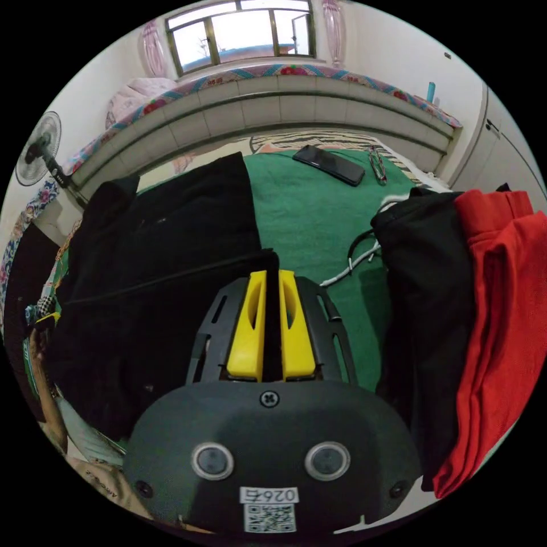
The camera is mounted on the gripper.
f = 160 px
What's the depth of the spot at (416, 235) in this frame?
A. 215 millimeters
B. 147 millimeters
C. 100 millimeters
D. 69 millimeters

B. 147 millimeters

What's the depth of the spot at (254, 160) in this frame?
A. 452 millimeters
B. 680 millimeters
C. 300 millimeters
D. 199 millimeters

A. 452 millimeters

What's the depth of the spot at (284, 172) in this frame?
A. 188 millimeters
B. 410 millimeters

B. 410 millimeters

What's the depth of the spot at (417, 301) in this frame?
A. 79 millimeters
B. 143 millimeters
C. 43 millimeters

B. 143 millimeters

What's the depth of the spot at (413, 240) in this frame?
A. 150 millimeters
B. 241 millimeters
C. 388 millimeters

A. 150 millimeters

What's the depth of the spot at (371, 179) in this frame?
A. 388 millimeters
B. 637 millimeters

A. 388 millimeters

